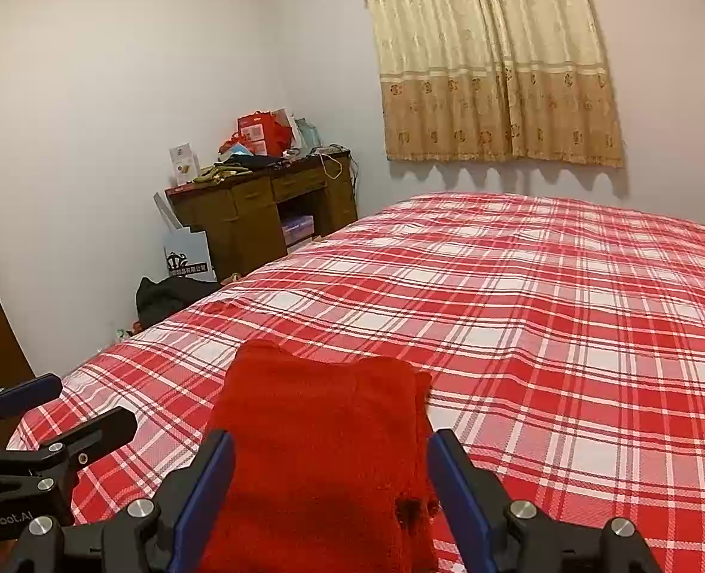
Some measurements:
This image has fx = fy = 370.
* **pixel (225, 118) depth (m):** 2.284
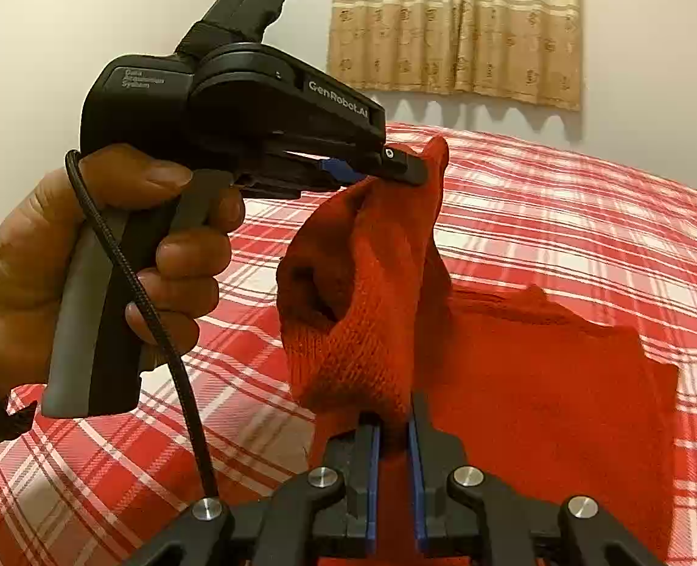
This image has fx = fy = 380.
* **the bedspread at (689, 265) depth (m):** 0.367
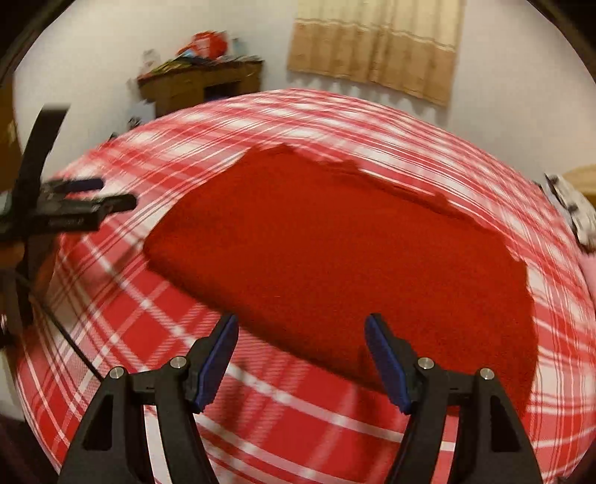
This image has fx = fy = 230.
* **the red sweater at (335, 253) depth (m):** 0.187
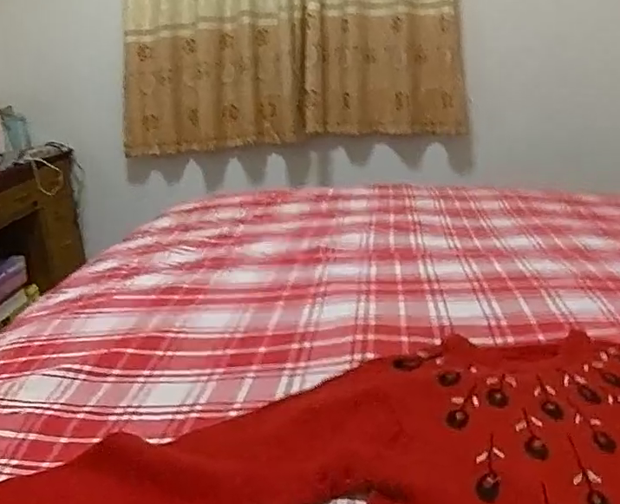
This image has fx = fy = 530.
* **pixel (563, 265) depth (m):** 0.819
